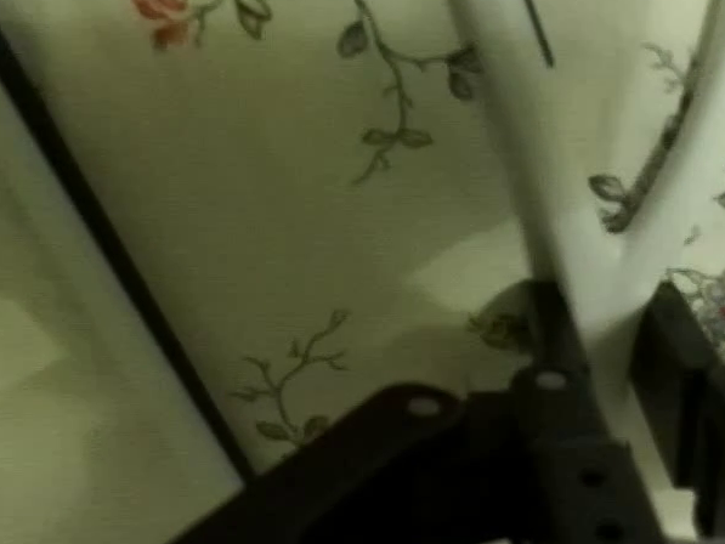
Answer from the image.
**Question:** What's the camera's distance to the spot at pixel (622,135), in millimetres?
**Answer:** 148mm

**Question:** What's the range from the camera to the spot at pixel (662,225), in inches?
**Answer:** 6.1in

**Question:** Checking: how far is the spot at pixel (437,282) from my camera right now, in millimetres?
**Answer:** 157mm

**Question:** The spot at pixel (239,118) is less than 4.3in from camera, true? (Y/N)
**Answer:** N

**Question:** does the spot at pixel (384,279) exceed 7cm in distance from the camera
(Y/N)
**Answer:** Y

